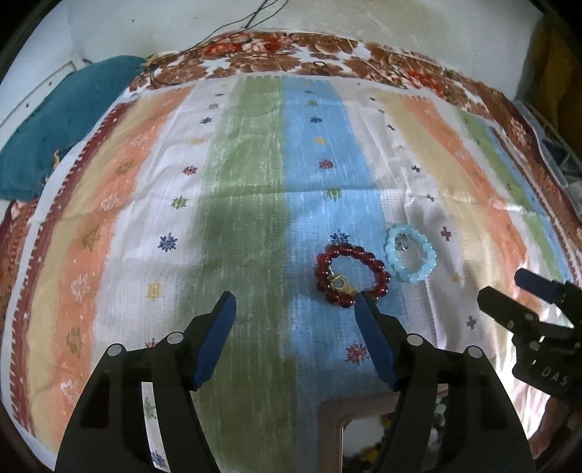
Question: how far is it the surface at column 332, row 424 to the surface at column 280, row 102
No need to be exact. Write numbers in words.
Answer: Forty-eight centimetres

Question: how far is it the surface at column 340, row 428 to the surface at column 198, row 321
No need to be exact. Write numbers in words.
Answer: Sixteen centimetres

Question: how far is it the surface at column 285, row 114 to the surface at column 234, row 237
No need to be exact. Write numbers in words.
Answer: Twenty-five centimetres

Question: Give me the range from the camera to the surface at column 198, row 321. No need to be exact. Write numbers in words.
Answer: Nine centimetres

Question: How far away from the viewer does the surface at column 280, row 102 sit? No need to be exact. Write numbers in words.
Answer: Thirty-seven centimetres

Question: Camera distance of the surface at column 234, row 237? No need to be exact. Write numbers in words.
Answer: Twenty-three centimetres

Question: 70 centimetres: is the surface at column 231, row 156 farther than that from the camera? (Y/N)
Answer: N

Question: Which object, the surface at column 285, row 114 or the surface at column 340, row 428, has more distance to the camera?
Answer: The surface at column 285, row 114

